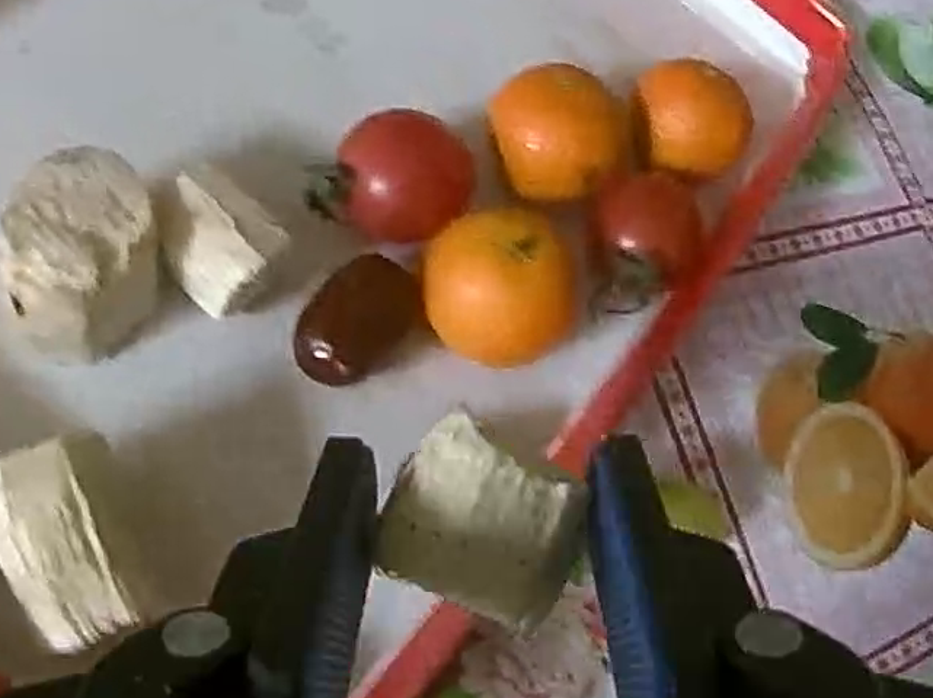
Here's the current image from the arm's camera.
<question>Width across the tomato at <398, 179>, please. I need it in centimetres.</question>
<answer>3.2</answer>
<question>Could a parallel gripper set to 2 cm close around the small orange at <559, 133>?</question>
<answer>No</answer>
<question>how far the tomato at <398, 179> from the small orange at <559, 133>
I need it in centimetres.</question>
<answer>4.2</answer>
